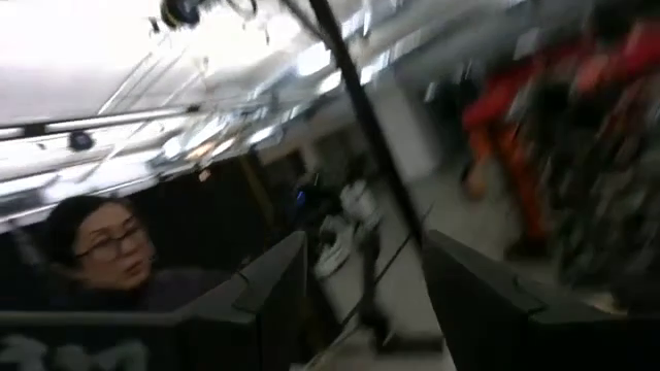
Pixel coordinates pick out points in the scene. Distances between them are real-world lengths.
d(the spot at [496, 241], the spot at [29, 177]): 5.11m
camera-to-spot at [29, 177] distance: 3.72m
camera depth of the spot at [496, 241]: 3.28m
